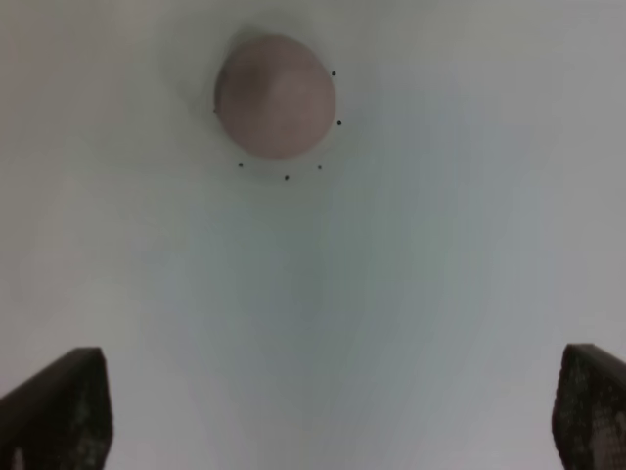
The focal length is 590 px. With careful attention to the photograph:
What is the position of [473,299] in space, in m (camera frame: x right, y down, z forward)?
(0.095, 0.035, 0.345)

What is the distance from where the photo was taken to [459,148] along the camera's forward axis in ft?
1.184

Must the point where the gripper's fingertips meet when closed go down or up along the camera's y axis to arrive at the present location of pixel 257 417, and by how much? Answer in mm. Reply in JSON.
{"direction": "down", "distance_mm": 71}

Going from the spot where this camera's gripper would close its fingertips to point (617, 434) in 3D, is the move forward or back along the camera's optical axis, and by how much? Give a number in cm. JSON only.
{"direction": "back", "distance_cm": 2.2}

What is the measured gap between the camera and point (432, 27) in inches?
14.79

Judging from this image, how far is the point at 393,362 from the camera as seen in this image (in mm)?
340

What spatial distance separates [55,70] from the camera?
378 mm

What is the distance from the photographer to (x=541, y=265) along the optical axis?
34.7 cm

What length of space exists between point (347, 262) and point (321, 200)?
42 mm

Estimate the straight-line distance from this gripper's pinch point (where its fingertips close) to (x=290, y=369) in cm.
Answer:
22.7

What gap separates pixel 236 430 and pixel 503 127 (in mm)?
240

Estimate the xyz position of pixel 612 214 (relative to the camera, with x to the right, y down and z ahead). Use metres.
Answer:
(0.178, -0.014, 0.351)

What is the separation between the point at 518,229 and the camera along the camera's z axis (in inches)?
13.83

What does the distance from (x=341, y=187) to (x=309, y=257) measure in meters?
0.047

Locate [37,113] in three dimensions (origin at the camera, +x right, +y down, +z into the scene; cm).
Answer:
(-17.1, -7.9, 37.3)

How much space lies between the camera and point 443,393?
337mm

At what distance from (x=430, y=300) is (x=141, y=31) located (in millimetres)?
248

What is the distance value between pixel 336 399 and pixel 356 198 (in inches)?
4.66

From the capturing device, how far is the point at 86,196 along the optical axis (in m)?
0.363

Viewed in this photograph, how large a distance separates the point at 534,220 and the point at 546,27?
0.124 m

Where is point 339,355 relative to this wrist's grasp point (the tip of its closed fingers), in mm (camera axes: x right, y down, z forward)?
(12, 37, 222)

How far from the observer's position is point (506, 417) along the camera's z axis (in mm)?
334
